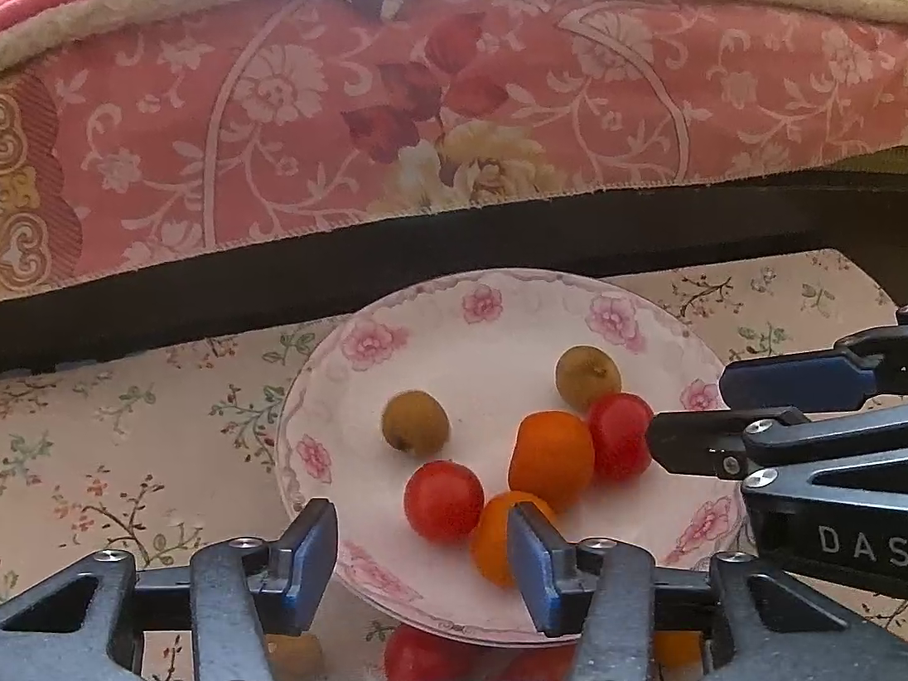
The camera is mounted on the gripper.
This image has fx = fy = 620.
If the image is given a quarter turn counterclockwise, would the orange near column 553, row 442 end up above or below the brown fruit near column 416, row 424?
above
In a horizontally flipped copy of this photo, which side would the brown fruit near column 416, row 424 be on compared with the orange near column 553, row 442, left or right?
right
